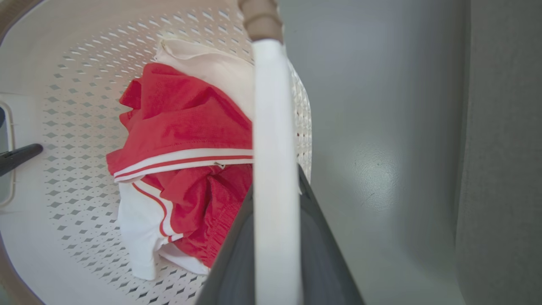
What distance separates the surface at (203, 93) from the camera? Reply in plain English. The camera is 17.8 cm from the surface at (203, 93).
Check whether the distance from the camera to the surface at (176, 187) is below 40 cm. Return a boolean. true
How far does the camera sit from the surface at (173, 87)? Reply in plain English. Somewhere near 17.7 cm.
